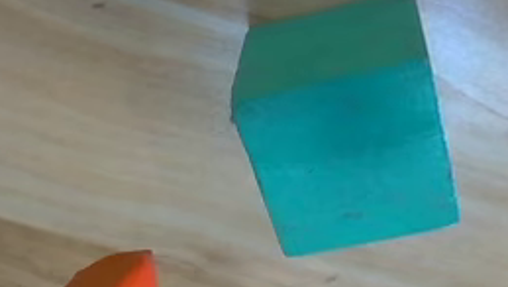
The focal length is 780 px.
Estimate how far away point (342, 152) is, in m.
0.158
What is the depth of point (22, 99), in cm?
19.6
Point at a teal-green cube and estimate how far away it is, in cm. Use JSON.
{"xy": [332, 95], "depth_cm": 15.1}
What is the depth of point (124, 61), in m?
0.190
